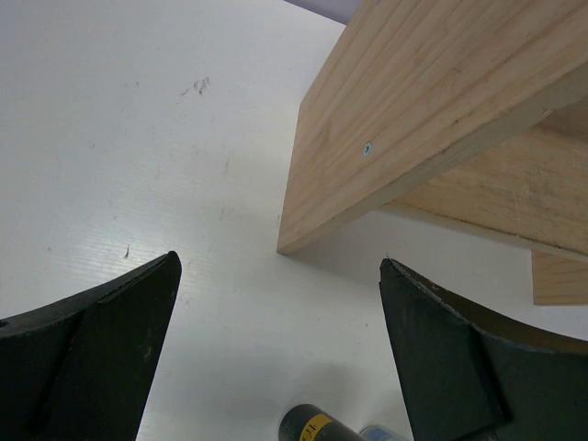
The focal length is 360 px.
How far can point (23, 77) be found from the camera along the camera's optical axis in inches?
14.73

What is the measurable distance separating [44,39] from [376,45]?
0.365 m

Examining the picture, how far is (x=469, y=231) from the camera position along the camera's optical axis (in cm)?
24.7

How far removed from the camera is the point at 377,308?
43.4cm

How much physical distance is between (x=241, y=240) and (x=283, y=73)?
230mm

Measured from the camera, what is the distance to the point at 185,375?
1.168 ft

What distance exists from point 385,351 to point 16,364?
415 mm

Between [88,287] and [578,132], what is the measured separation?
0.457 metres

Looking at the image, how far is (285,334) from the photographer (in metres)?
0.394

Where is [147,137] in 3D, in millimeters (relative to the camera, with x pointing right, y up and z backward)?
(-162, 95, -399)

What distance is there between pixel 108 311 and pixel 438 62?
17.5 cm

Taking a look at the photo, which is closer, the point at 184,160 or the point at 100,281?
the point at 100,281

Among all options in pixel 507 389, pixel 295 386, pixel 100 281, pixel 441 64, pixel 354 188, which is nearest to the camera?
pixel 507 389

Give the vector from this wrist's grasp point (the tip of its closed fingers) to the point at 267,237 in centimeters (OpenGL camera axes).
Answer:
(-2.3, 0.1, -26.4)

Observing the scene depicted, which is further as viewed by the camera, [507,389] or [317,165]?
[317,165]

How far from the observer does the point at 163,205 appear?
0.387 meters

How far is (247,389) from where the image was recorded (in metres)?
0.370

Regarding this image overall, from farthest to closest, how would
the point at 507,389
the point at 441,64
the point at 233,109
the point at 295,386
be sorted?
the point at 233,109 → the point at 295,386 → the point at 441,64 → the point at 507,389

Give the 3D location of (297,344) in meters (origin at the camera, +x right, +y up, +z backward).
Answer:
(0.005, -0.134, -0.396)

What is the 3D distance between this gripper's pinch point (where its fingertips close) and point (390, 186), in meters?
0.085

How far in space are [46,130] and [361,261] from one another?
14.82 inches

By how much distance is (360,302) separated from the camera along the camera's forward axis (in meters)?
0.429

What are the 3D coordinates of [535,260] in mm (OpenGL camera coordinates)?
(355, -55, -521)

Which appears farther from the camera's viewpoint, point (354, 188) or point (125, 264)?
point (125, 264)

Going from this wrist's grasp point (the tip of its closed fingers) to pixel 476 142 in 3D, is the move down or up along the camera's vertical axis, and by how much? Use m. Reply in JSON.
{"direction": "up", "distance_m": 0.050}

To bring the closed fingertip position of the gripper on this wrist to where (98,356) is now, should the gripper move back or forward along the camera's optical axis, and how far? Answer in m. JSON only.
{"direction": "back", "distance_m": 0.060}

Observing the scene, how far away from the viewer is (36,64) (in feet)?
1.250
